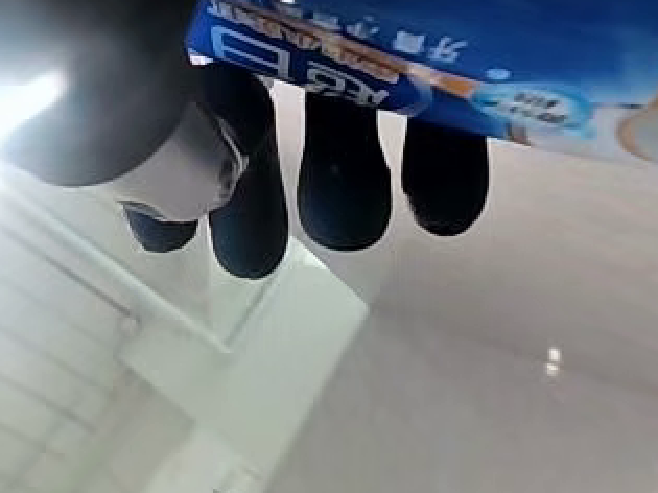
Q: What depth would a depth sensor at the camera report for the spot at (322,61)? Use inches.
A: 3.4
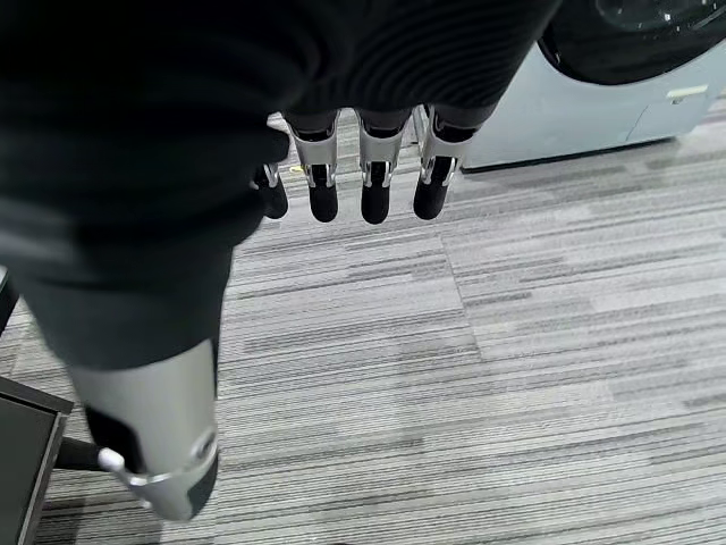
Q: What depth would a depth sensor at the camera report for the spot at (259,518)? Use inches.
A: 20.8
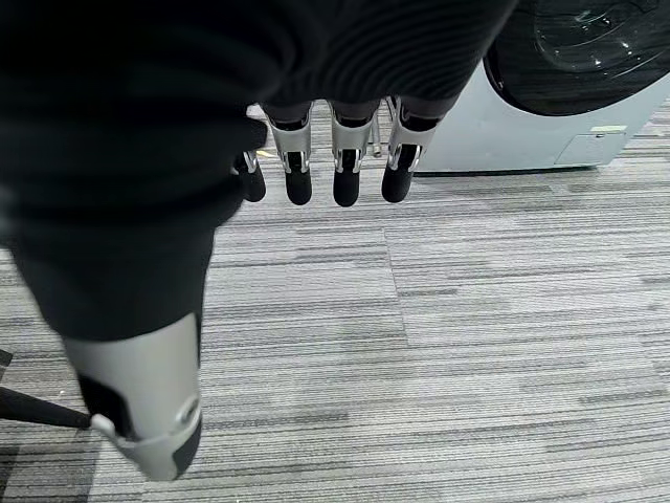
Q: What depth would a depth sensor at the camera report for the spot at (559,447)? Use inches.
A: 20.5
